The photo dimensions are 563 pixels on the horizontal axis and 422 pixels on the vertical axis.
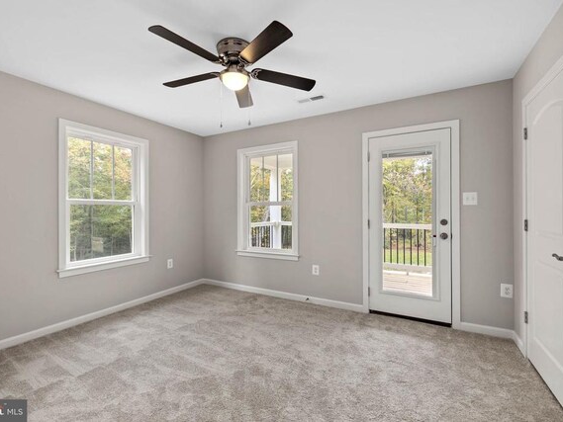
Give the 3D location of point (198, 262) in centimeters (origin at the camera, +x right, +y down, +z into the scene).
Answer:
(-137, 84, 479)

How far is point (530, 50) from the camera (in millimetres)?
2329

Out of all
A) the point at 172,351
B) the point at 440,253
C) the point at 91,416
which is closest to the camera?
the point at 91,416

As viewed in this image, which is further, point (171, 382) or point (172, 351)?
point (172, 351)

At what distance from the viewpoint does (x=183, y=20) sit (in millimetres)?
1918

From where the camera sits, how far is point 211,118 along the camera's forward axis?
388 centimetres

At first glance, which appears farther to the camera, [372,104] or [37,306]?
[372,104]

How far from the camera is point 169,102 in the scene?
3.33 m

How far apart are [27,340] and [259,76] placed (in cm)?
318

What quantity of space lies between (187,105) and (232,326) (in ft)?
8.40

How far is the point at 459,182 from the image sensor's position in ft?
9.96

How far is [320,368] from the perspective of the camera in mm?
2291

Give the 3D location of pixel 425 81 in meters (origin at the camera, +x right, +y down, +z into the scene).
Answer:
(1.40, -1.26, 2.88)

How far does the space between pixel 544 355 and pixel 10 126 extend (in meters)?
4.70

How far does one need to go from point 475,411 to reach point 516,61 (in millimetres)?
2696

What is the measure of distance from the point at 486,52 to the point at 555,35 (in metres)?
0.50

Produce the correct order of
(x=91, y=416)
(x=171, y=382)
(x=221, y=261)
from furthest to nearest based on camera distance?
(x=221, y=261) > (x=171, y=382) > (x=91, y=416)

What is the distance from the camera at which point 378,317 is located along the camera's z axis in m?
3.37

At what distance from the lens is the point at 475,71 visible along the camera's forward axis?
2.68 meters

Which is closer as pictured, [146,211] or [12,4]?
[12,4]

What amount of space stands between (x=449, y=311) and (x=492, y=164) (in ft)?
5.07

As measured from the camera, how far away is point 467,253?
302 cm

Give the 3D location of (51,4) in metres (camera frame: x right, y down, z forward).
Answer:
(-1.40, -1.26, 1.75)
